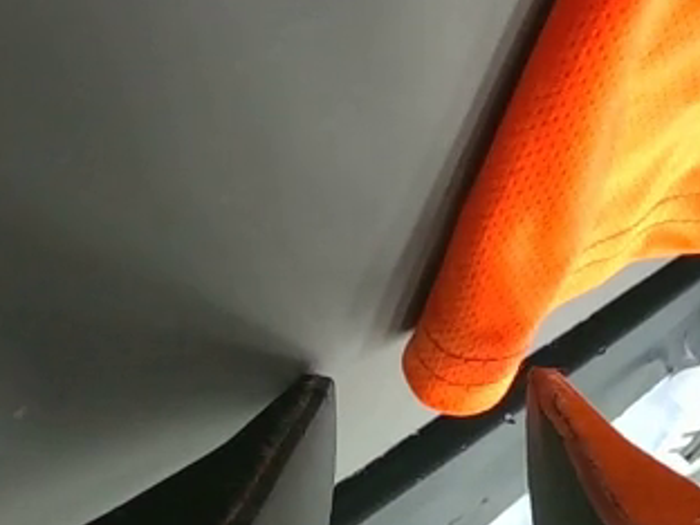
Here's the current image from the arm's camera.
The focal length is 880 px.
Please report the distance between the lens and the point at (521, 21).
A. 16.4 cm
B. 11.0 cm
B
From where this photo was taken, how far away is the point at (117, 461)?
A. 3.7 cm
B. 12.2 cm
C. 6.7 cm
B
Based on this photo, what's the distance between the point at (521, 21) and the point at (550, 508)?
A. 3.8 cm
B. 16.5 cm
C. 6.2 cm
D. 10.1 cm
C
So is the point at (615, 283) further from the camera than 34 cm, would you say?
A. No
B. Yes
A
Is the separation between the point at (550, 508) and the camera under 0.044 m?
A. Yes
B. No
B
